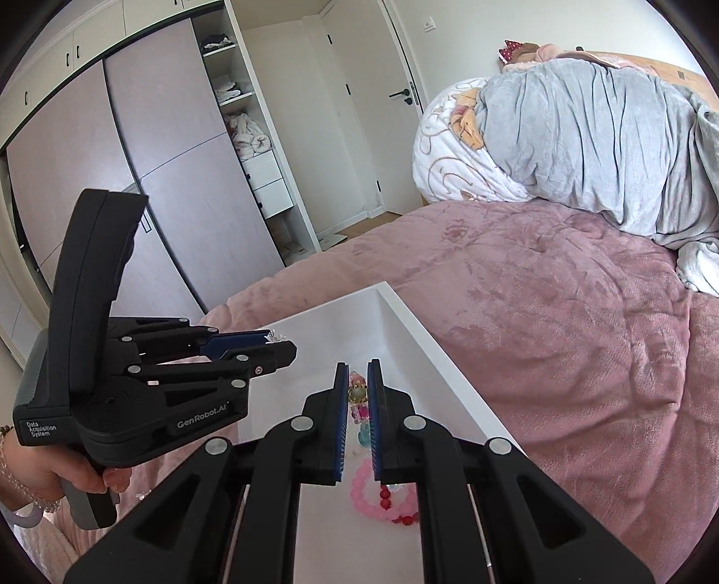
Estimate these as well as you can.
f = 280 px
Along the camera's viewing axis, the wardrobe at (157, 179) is 113 cm out.
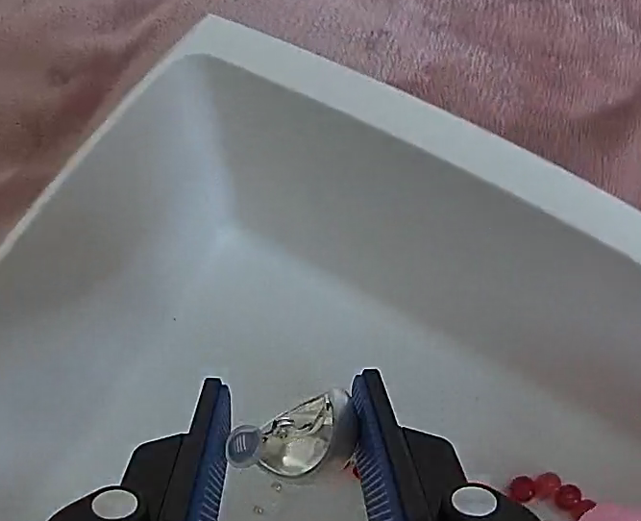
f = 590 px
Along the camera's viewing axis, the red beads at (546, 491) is 19 cm out.
